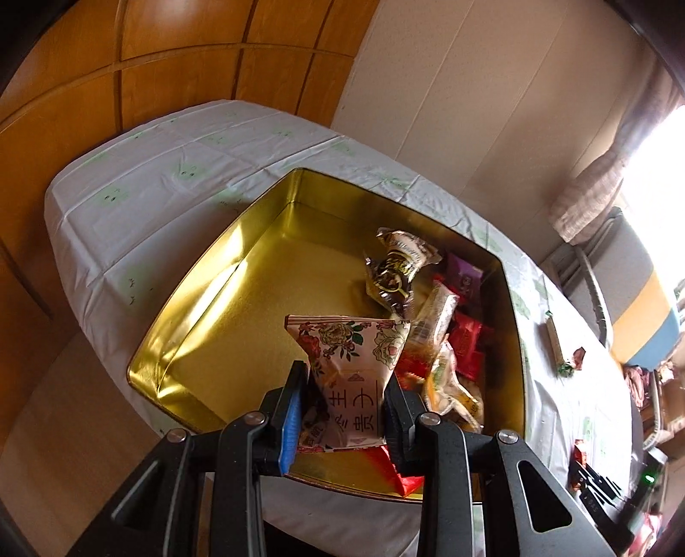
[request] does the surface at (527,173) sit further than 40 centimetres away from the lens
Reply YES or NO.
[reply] YES
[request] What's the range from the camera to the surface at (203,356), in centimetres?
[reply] Its depth is about 17 centimetres.
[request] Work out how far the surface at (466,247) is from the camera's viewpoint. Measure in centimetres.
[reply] About 29 centimetres from the camera.
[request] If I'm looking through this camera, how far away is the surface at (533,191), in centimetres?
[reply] The depth is 96 centimetres.
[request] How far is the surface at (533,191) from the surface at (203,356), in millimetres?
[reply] Looks like 1432 millimetres.
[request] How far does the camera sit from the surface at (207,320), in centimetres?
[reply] About 19 centimetres from the camera.
